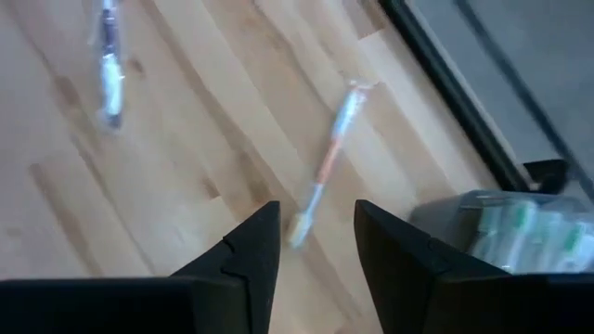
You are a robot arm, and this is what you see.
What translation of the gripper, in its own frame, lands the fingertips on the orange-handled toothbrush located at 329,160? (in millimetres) 23 to the right, 49 down, 198 forward
